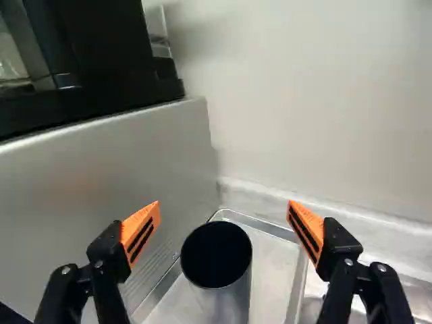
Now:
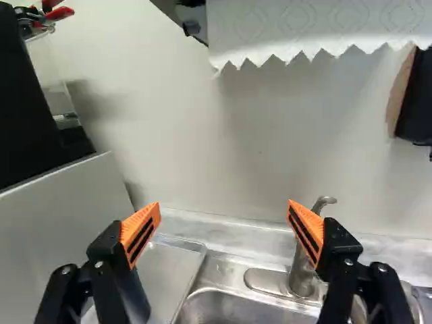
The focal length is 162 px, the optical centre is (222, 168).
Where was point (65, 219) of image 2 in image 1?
[156, 176]
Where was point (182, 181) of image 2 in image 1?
[282, 148]
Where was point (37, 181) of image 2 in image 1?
[130, 116]
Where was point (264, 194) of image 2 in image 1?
[428, 177]
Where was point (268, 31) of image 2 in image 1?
out of view
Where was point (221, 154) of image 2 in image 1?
[369, 106]
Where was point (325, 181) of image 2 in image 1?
out of view
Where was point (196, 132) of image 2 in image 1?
[335, 69]
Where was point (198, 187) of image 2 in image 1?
[306, 157]
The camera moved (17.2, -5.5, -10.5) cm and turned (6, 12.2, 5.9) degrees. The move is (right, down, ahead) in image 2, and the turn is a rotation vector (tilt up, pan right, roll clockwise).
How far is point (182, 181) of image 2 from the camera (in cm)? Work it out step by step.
Same point in image 1: (282, 148)
Lens distortion: small
With the camera's turn undone = (282, 148) rotated by (-6, -12.2, -5.9) degrees = (243, 162)
Parallax in x = 243 - 182 = 61 px
Pixels from centre = 243 - 222 = 21 px
Depth = (focal length * move right - pixels from centre * move ahead) / parallax = (162 * 17.2 - 21 * (-10.5)) / 61 = (2786.4 - (-220.5)) / 61 = 3006.9 / 61 = 49.3 cm
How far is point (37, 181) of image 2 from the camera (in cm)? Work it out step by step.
Same point in image 1: (130, 116)
Lens distortion: too large to triangulate
Depth by eye ~ 28.5 cm
